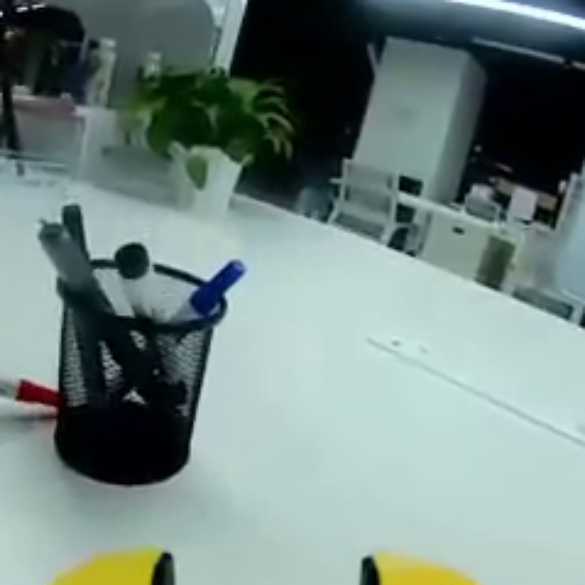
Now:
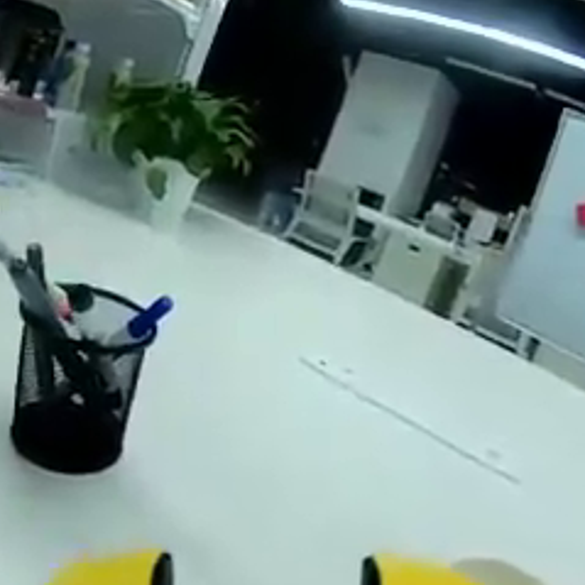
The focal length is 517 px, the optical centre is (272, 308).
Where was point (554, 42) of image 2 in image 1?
[579, 12]
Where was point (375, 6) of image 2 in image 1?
out of view
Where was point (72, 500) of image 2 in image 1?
[137, 511]
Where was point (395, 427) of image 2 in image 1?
[480, 406]
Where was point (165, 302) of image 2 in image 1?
[233, 269]
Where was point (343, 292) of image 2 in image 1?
[402, 270]
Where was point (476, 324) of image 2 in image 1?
[532, 298]
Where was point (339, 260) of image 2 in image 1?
[386, 245]
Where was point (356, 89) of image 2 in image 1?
[383, 77]
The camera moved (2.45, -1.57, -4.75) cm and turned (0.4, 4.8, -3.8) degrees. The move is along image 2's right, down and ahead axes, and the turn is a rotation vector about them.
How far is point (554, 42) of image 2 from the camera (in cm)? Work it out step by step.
Same point in image 1: (579, 12)
Lens distortion: too large to triangulate
Depth by eye ≈ 319.4 cm
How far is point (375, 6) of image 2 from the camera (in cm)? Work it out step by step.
Same point in image 1: out of view, so can't triangulate
Depth by eye ≈ 398.6 cm
